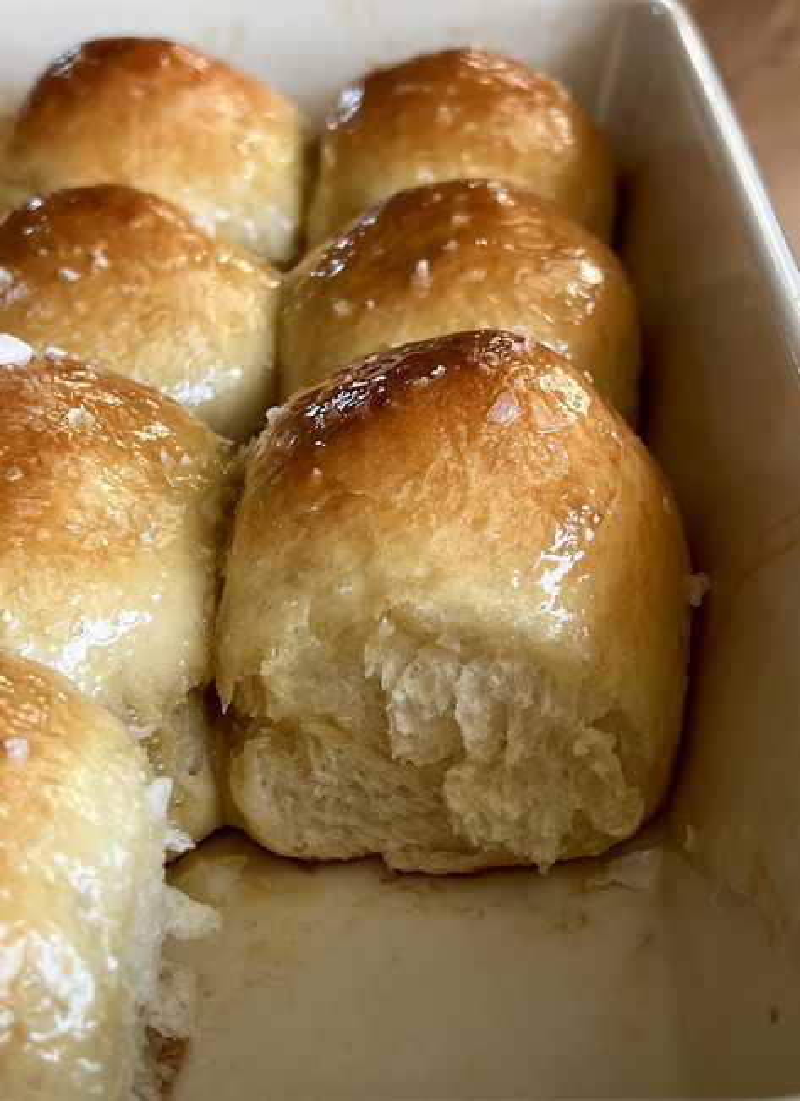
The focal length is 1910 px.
(1) How wide should I open the fingers to get around the dinner roll @ (454, 614), in mm?
Solution: 56 millimetres
